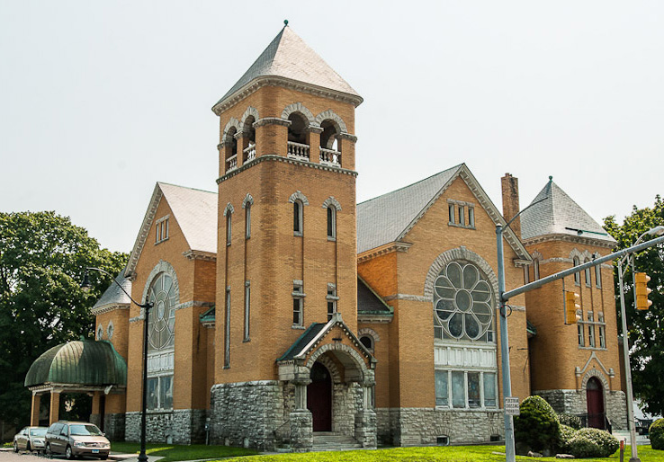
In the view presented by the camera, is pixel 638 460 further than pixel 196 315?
No

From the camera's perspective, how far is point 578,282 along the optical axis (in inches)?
1876

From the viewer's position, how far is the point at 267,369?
3444cm

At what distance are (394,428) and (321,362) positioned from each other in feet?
17.7

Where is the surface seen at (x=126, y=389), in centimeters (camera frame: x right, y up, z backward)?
(-1262, -975, -4838)

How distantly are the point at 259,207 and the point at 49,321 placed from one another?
1163 inches

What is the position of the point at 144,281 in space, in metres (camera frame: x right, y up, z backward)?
(-11.33, -3.07, -47.62)

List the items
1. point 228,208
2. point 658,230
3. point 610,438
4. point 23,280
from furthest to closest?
point 23,280, point 228,208, point 610,438, point 658,230

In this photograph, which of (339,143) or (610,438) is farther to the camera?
(339,143)

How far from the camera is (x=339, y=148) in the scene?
129ft

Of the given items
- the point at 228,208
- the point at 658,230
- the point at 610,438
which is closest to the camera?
the point at 658,230

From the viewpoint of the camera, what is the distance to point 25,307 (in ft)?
184

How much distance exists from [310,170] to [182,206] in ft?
38.6

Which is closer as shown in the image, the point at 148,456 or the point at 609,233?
the point at 148,456

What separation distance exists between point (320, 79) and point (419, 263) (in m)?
10.8

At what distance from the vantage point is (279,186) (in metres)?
36.4

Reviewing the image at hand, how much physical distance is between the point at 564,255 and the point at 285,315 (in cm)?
2040

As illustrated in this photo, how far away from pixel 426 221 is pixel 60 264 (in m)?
30.9

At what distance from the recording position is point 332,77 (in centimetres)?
3978

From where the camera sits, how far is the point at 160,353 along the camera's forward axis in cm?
4512

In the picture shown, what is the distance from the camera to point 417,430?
3884cm

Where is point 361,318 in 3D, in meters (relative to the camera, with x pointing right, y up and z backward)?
(1.45, -4.35, -39.12)

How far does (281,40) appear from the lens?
131 ft
